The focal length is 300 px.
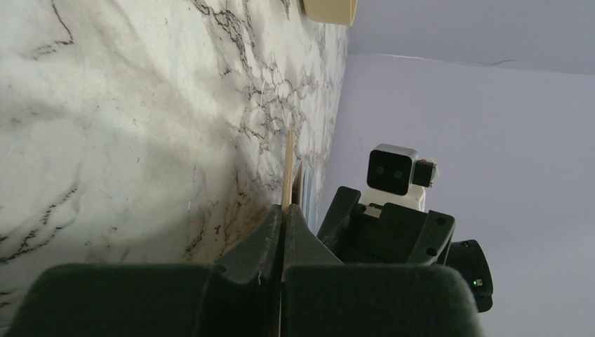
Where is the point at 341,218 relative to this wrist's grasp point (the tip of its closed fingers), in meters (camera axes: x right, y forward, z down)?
(0.041, 0.105, 0.020)

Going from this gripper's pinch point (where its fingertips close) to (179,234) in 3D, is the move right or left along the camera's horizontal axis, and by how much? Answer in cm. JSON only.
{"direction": "left", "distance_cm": 4.5}

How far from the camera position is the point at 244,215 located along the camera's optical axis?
20.9cm

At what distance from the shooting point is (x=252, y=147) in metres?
0.202

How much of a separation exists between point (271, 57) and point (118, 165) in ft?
0.488

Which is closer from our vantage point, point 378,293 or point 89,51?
point 378,293

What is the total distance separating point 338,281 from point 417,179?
27.2 centimetres

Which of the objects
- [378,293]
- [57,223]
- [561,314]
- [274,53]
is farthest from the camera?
[561,314]

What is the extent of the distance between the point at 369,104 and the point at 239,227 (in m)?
0.701

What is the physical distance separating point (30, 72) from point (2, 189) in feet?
0.080

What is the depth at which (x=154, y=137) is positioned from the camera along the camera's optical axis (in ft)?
0.340

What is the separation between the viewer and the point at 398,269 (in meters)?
0.034

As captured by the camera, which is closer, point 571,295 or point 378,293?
point 378,293

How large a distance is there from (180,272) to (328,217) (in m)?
0.228

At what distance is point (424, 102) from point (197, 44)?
2.596 feet

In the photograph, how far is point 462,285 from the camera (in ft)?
0.110

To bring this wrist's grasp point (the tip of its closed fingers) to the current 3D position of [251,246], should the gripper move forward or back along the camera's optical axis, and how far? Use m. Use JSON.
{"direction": "back", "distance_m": 0.058}

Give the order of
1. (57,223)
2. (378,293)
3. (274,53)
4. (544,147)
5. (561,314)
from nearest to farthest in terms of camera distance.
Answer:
(378,293)
(57,223)
(274,53)
(561,314)
(544,147)

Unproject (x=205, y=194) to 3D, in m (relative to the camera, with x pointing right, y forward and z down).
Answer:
(-0.046, 0.147, 0.011)

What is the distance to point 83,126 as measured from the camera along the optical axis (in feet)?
0.249

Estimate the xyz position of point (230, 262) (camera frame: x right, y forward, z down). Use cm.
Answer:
(-1.8, 7.7, 2.3)

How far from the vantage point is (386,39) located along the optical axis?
31.03 inches

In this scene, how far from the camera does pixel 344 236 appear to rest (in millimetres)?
259

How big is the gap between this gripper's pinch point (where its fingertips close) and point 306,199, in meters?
0.026

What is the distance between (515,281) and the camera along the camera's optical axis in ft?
2.232

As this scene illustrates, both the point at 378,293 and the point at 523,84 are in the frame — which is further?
the point at 523,84

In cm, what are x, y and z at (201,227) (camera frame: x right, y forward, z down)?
(-4.9, 14.8, 2.7)
